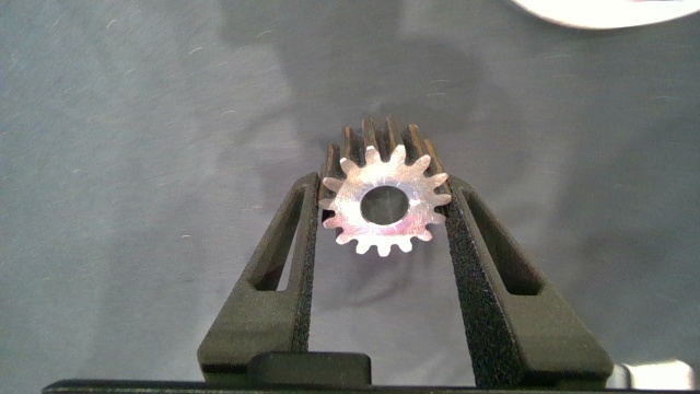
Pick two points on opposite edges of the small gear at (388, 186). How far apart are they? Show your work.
True size ≈ 3.8 cm
Endpoints: (319, 193), (445, 181)
Size in the image = √((445 - 319)² + (193 - 181)²) = 127 px
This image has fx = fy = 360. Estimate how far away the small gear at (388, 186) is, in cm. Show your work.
Distance from the camera = focal length × true size / size in the image = 360 × 3.8 / 127 = 10.8 cm
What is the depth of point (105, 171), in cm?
14.2
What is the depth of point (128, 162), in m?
0.141
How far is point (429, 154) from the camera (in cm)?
10.5
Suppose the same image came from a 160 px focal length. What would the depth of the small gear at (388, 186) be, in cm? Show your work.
Distance from the camera = focal length × true size / size in the image = 160 × 3.8 / 127 = 4.8 cm
